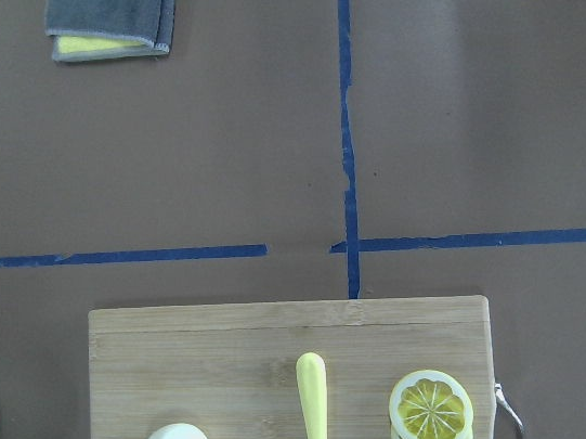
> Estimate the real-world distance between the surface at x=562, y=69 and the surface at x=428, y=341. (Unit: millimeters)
231 millimeters
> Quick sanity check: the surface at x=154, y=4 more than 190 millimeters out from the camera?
yep
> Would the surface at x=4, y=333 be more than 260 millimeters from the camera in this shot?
yep
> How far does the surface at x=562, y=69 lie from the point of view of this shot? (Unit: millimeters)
376 millimeters
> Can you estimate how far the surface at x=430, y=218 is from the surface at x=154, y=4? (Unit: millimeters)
302 millimeters
